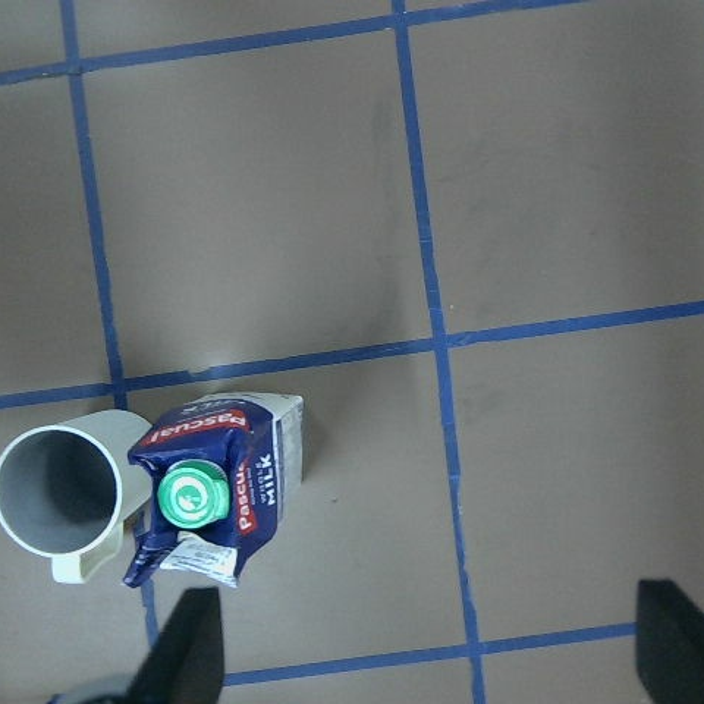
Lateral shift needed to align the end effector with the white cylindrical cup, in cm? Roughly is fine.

23cm to the left, roughly.

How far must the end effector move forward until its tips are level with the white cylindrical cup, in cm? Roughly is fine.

32cm more.

